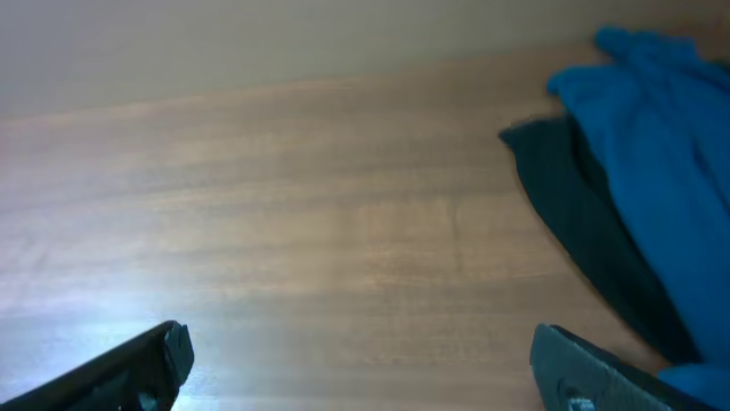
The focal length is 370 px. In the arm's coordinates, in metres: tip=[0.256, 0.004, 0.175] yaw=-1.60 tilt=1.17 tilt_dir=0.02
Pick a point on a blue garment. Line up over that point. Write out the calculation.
Blue garment: at (647, 102)
Where the gripper would land: below the picture
Gap right in the picture: about 0.284 m
Gap up in the picture: about 0.307 m
Picture right, in the arm's axes = (cos(yaw), sin(yaw)) = (cos(-1.60), sin(-1.60)) = (-0.029, -1.000)
Picture up, in the arm's axes = (-sin(yaw), cos(yaw)) = (1.000, -0.029)
Move = gap right * picture right + gap up * picture up = 0.284 * (-0.029, -1.000) + 0.307 * (1.000, -0.029) = (0.299, -0.293) m
Target = tip + move = (0.256, 0.004) + (0.299, -0.293) = (0.555, -0.289) m
Distance to move = sqrt(0.299^2 + (-0.293)^2) = 0.419 m
Lined up already (within 0.02 m)? 0.419 >= 0.02, so no
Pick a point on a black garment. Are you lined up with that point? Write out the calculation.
Black garment: at (561, 172)
Where the gripper would land: below the picture
Gap right in the picture: about 0.172 m
Gap up in the picture: about 0.225 m
Picture right, in the arm's axes = (cos(yaw), sin(yaw)) = (cos(-1.60), sin(-1.60)) = (-0.029, -1.000)
Picture up, in the arm's axes = (-sin(yaw), cos(yaw)) = (1.000, -0.029)
Move = gap right * picture right + gap up * picture up = 0.172 * (-0.029, -1.000) + 0.225 * (1.000, -0.029) = (0.220, -0.179) m
Target = tip + move = (0.256, 0.004) + (0.220, -0.179) = (0.476, -0.175) m
Distance to move = sqrt(0.220^2 + (-0.179)^2) = 0.284 m
Lined up (within 0.02 m)? 0.284 >= 0.02, so no
